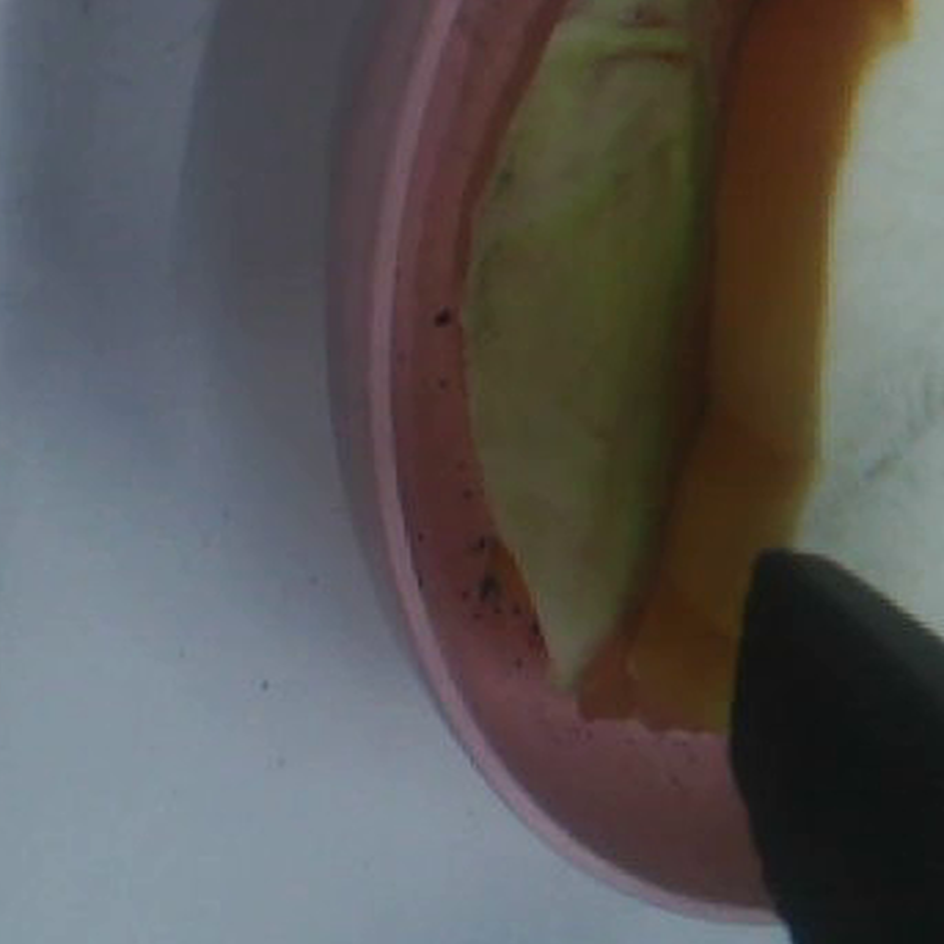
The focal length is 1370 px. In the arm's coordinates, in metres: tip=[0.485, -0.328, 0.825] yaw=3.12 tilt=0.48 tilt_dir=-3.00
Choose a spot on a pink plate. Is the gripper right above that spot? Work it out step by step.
Pink plate: pixel (637, 805)
Going straight down, the gripper lands at: (92, 391)
Error right in the image ≈ 0.077 m
Error up in the image ≈ -0.074 m
Image right, in the arm's axes = (cos(yaw), sin(yaw)) = (cos(3.12), sin(3.12)) = (-1.000, 0.022)
Image up, in the arm's axes = (-sin(yaw), cos(yaw)) = (-0.022, -1.000)
Move = error right × image right + error up × image up = 0.077 × (-1.000, 0.022) + (-0.074) × (-0.022, -1.000) = (-0.075, 0.076) m
New position = tip + move = (0.485, -0.328) + (-0.075, 0.076) = (0.410, -0.252) m
Length of the move = √((-0.075)² + 0.076²) = 0.107 m
Lined up (within 0.02 m)? 0.107 ≥ 0.02, so no
